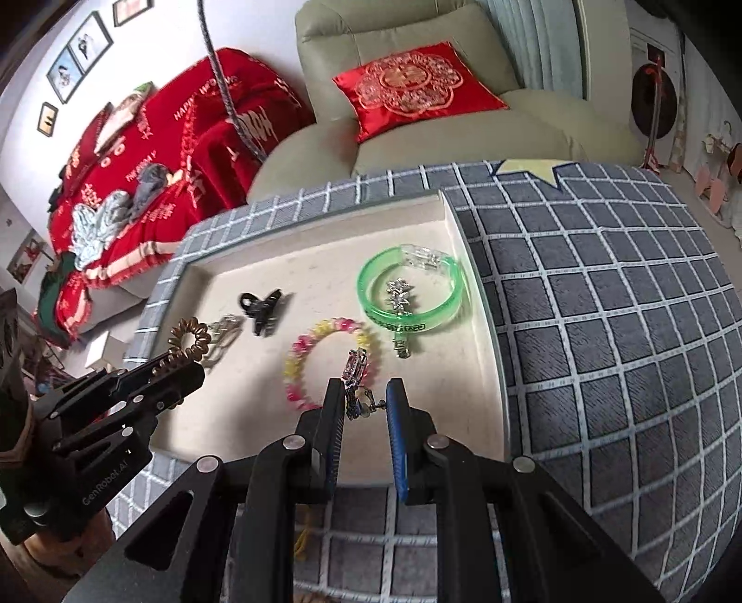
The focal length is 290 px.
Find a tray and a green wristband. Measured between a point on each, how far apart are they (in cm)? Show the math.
Tray: at (240, 409), depth ≈ 19.7 cm
Green wristband: at (413, 256), depth ≈ 21.5 cm
Gap across the image ≈ 17.7 cm
Depth gap = 21.5 - 19.7 = 1.8 cm
Total distance = sqrt(gap across the image^2 + depth gap^2) = sqrt(17.7^2 + 1.8^2) = 17.8 cm
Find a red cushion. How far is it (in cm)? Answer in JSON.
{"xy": [426, 82], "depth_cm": 56.0}
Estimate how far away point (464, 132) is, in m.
0.497
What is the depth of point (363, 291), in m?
0.198
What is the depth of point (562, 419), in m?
0.131
